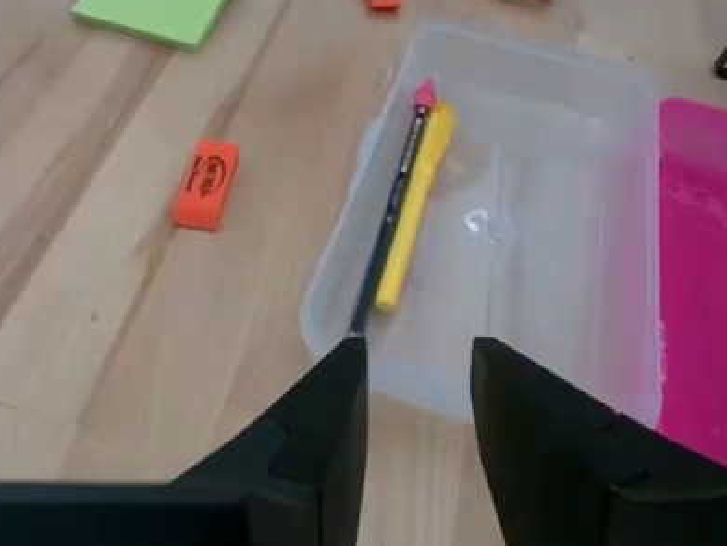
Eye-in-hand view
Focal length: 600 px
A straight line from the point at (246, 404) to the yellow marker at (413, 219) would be 11.4 cm long.
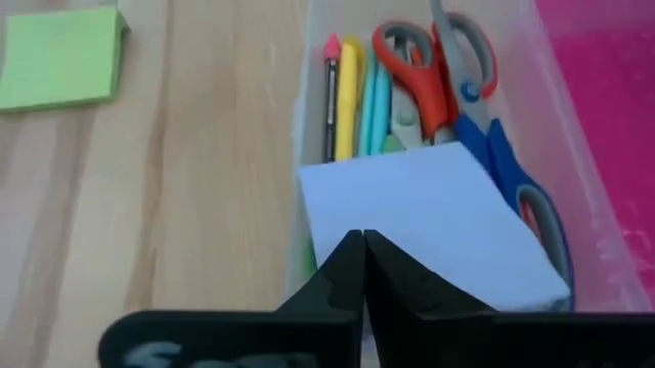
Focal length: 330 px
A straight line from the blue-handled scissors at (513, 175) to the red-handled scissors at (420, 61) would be 8.8 cm long.
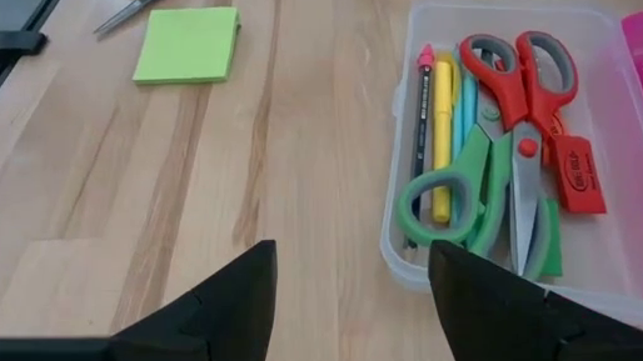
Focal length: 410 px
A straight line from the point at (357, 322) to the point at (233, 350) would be 14.5 cm long.
